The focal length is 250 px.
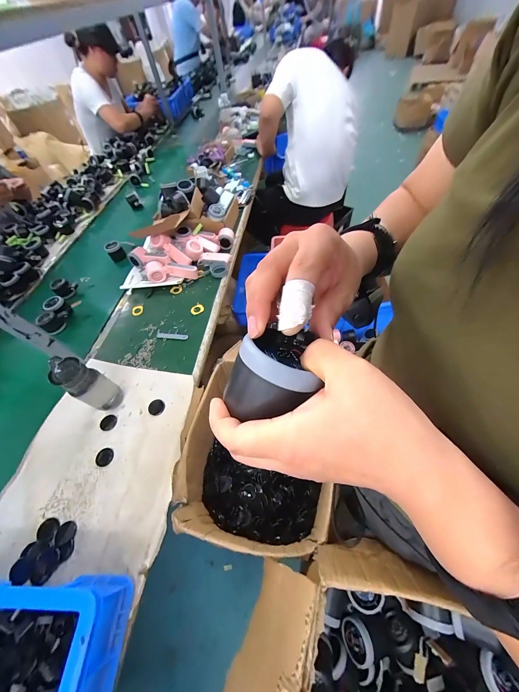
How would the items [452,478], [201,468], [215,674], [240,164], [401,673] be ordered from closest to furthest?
1. [452,478]
2. [401,673]
3. [201,468]
4. [215,674]
5. [240,164]

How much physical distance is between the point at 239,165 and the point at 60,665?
5.776 ft

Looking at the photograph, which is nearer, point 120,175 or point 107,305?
point 107,305

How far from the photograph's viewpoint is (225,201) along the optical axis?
922mm

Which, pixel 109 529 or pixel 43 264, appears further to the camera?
pixel 43 264

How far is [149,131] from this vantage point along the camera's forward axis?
5.269 ft

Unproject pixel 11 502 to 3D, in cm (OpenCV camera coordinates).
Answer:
(-50.4, 31.7, 49.9)

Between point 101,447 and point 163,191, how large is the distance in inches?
33.50

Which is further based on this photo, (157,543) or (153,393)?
(153,393)

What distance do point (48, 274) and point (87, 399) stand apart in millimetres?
758

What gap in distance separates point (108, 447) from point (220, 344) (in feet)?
2.415

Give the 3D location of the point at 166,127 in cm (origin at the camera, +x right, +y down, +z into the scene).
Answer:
(-64.8, -152.6, 171.6)

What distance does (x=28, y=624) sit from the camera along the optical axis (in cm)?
37.6

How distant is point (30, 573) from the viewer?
0.435 metres

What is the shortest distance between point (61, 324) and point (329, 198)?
54.39 inches

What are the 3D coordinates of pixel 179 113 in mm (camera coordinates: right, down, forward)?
(-613, -1780, 1883)

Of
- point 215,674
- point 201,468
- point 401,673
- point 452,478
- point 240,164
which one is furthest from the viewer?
point 240,164

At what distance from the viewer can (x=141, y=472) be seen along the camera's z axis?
0.514 metres

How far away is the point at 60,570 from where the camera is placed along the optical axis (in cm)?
43.7

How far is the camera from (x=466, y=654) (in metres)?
0.377

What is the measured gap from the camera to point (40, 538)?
1.530 ft

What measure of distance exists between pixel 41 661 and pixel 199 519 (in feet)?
0.893

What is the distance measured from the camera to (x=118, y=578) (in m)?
0.419
